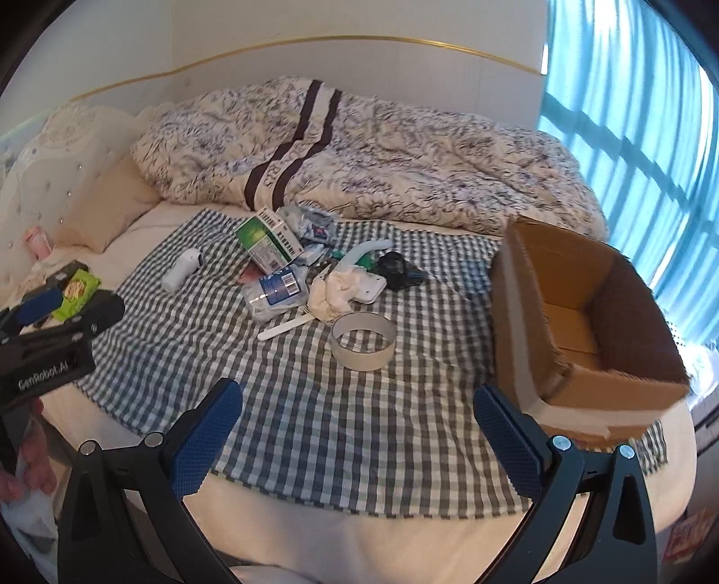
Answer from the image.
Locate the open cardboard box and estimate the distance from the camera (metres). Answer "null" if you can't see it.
(584, 323), 0.377 meters
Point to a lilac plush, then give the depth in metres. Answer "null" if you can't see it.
null
